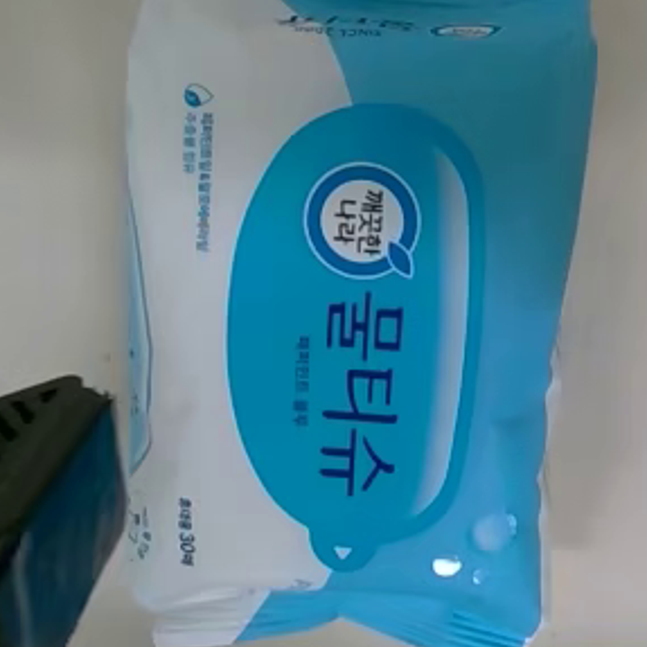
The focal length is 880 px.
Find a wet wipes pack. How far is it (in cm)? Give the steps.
Location: (359, 113)
Edge pixels: (131, 279), (559, 305)
Apparent span = √((559 − 131)² + (305 − 279)²) = 429 px
True span ≈ 7.4 cm
Depth = focal length × true span / apparent span = 880 × 7.4 / 429 = 15.2 cm
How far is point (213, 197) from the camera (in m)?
0.147
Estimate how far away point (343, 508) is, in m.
0.150
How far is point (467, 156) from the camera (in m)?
0.145
